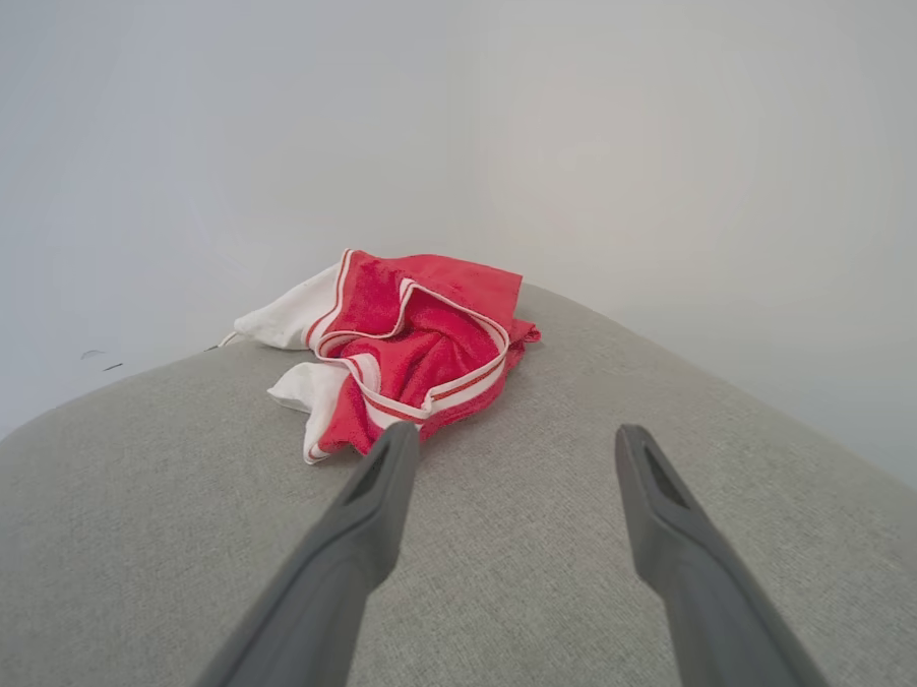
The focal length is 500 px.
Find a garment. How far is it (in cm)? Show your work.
Position in the image: (414, 334)
Opposite edges: (278, 401), (515, 275)
Apparent span = sqrt((515 - 278)^2 + (401 - 275)^2) = 268 px
Real span: about 20.3 cm
Distance from the camera = focal length * real span / apparent span = 500 * 20.3 / 268 = 37.9 cm
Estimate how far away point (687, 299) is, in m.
0.61
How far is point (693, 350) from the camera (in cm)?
62.3
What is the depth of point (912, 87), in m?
0.38
